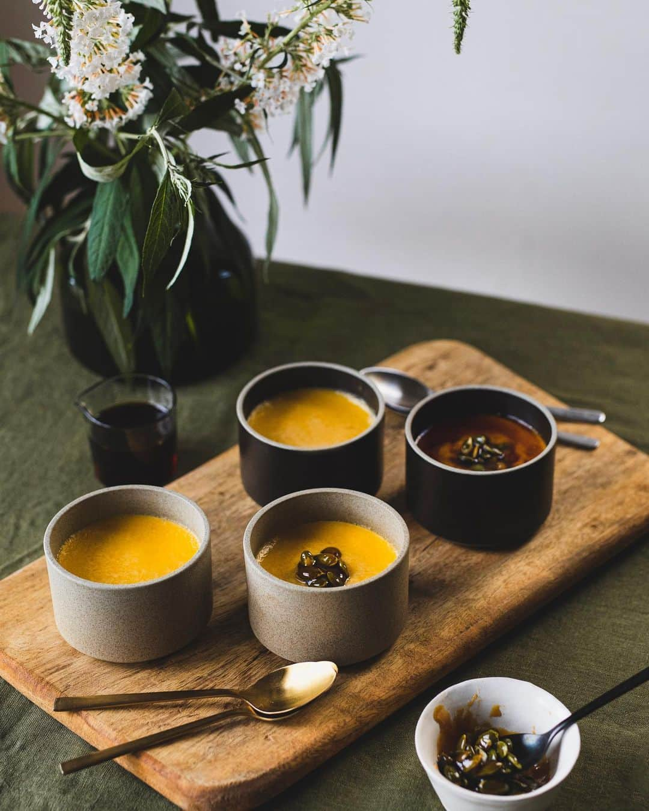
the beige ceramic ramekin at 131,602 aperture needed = 8.9 centimeters.
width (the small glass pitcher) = 5.3 centimeters.
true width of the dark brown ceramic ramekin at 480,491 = 8.3 centimeters.
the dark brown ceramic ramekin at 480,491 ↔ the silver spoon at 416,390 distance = 16.3 centimeters.
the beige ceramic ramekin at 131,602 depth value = 76.0 centimeters.
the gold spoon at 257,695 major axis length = 13.9 centimeters.
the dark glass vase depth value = 93.5 centimeters.
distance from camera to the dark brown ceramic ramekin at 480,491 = 82.5 centimeters.
